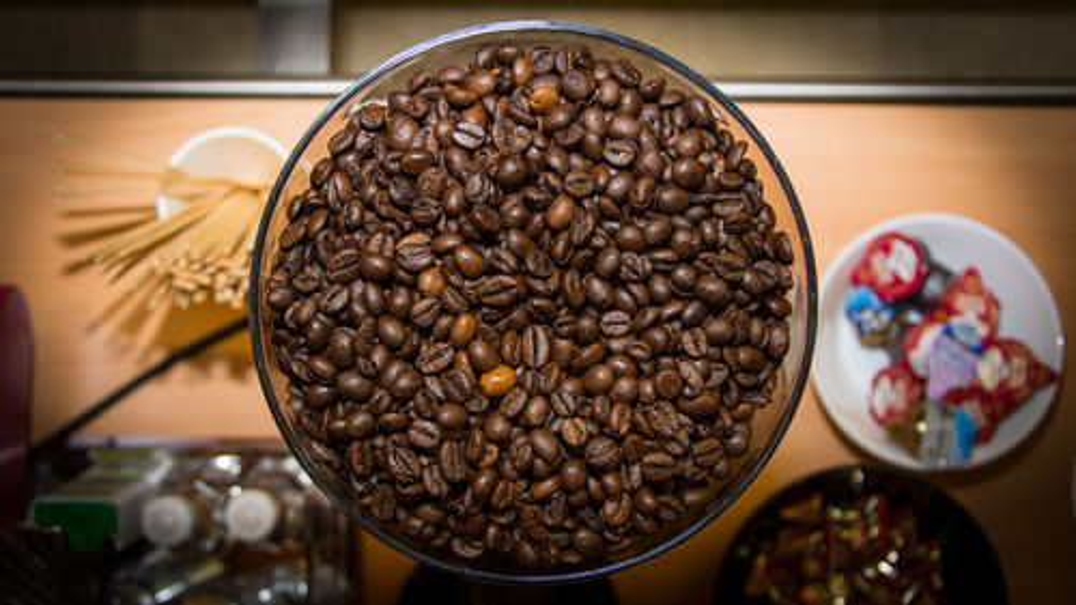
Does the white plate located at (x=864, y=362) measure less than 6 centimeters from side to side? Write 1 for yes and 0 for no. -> 0
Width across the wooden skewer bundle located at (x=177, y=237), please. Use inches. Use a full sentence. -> To grasp the wooden skewer bundle located at (x=177, y=237), the gripper must open about 2.6 inches.
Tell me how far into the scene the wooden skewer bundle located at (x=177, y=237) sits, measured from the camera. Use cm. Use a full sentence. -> The distance between the lens and the wooden skewer bundle located at (x=177, y=237) is 48.4 centimeters.
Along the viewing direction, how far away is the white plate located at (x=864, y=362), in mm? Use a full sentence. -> The estimated depth of the white plate located at (x=864, y=362) from the camera is 520 millimeters.
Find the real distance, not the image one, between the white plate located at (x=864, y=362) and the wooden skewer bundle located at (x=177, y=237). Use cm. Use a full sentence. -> Taking depth into account, the white plate located at (x=864, y=362) and the wooden skewer bundle located at (x=177, y=237) are 35.3 centimeters apart.
